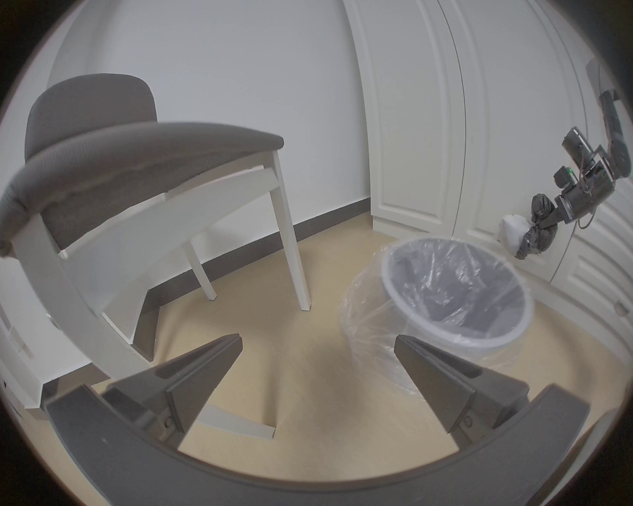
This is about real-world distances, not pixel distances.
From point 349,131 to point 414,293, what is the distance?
0.891 m

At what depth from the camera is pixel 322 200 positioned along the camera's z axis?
86.7 centimetres

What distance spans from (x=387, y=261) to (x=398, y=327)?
0.102 metres

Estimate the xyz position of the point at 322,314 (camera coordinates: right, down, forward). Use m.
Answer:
(0.017, 0.176, 0.463)

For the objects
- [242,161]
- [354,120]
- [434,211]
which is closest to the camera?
[242,161]

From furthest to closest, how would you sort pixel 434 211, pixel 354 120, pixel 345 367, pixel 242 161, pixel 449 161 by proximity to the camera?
pixel 354 120, pixel 434 211, pixel 449 161, pixel 345 367, pixel 242 161

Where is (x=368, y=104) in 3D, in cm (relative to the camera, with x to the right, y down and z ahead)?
(21.7, -61.6, 54.4)

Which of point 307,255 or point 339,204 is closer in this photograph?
point 307,255

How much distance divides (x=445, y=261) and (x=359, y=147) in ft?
2.791

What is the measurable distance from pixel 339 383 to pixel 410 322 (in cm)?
25.0

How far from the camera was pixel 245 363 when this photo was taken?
13.91 inches

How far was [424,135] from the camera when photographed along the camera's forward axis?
44.8cm

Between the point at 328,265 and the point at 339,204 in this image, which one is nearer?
the point at 328,265

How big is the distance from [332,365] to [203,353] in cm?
35.1

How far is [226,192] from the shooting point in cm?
16.4

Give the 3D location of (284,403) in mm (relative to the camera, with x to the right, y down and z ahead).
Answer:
(-64, 307, 271)

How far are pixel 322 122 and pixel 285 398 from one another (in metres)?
1.011

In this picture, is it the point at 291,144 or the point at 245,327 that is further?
the point at 291,144

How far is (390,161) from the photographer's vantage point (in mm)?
603

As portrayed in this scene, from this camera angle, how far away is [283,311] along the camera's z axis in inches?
19.37

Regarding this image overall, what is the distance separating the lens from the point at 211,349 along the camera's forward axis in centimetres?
6.9

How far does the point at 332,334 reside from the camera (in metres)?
0.404

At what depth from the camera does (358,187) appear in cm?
98.3
